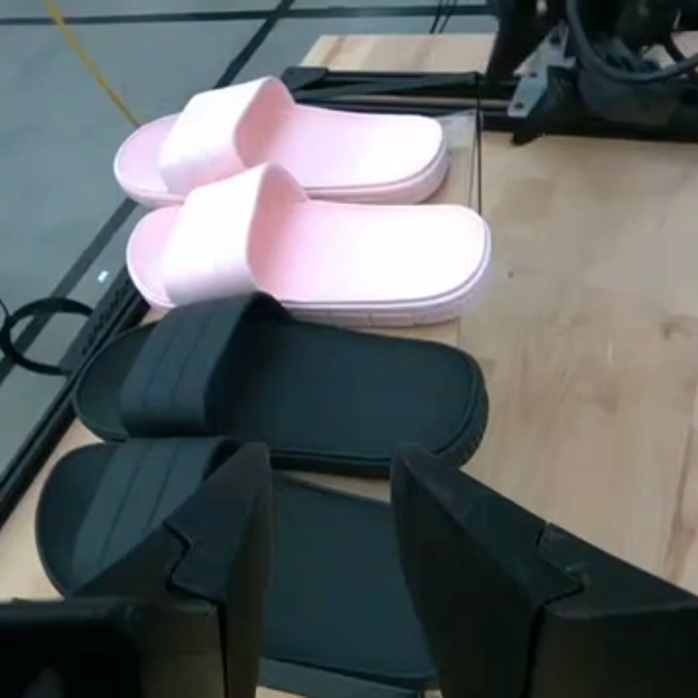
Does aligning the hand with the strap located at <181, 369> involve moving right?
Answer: no
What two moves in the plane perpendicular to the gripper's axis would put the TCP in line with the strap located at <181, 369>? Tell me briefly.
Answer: Move 5.8 cm left and 6.4 cm down.
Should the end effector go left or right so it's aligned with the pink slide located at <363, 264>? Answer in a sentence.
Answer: The pink slide located at <363, 264> lies to the gripper's right.
